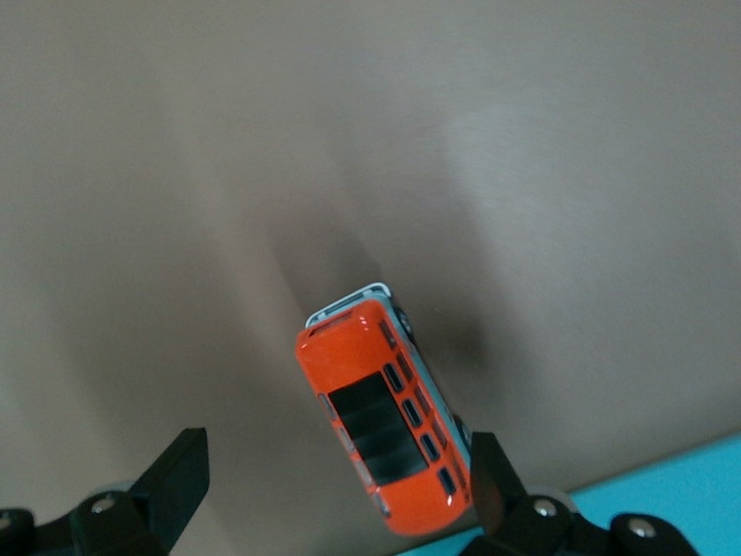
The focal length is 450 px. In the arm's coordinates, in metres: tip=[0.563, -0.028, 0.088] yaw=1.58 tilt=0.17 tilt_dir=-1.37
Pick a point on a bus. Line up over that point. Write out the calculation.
Bus: pixel (388, 423)
Going straight down, the gripper lands at: (356, 413)
Offset right in the image ~ 0.014 m
Offset up in the image ~ -0.003 m
Image right, in the arm's axes = (cos(yaw), sin(yaw)) = (cos(1.58), sin(1.58)) = (-0.009, 1.000)
Image up, in the arm's axes = (-sin(yaw), cos(yaw)) = (-1.000, -0.009)
Move = offset right * image right + offset up * image up = 0.014 * (-0.009, 1.000) + (-0.003) * (-1.000, -0.009) = (0.003, 0.014) m
New position = tip + move = (0.563, -0.028) + (0.003, 0.014) = (0.566, -0.014) m
Distance to move = sqrt(0.003**2 + 0.014**2) = 0.014 m
Lined up before moving (within 0.02 m)? 0.014 < 0.02, so yes
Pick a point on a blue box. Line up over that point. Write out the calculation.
Blue box: pixel (695, 488)
Going straight down, the gripper lands at: (356, 413)
Offset right in the image ~ 0.167 m
Offset up in the image ~ -0.061 m
Image right, in the arm's axes = (cos(yaw), sin(yaw)) = (cos(1.58), sin(1.58)) = (-0.009, 1.000)
Image up, in the arm's axes = (-sin(yaw), cos(yaw)) = (-1.000, -0.009)
Move = offset right * image right + offset up * image up = 0.167 * (-0.009, 1.000) + (-0.061) * (-1.000, -0.009) = (0.059, 0.168) m
New position = tip + move = (0.563, -0.028) + (0.059, 0.168) = (0.622, 0.140) m
Distance to move = sqrt(0.059**2 + 0.168**2) = 0.178 m
Lined up before moving (within 0.02 m)? 0.178 >= 0.02, so no
